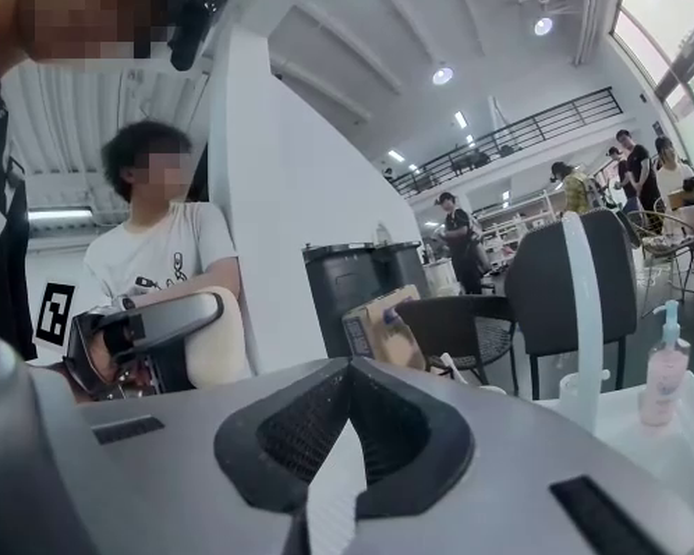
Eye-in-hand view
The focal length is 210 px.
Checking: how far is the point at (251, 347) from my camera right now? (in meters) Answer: Depth: 0.584 meters.
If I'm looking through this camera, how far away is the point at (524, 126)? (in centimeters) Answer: Roughly 342.7 centimeters.
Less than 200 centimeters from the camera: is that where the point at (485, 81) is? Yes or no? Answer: No
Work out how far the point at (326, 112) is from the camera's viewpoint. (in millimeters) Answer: 4879 millimeters, roughly.
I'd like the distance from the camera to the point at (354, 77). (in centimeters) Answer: Roughly 400.1 centimeters from the viewpoint.
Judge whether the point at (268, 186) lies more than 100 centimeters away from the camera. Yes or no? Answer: No
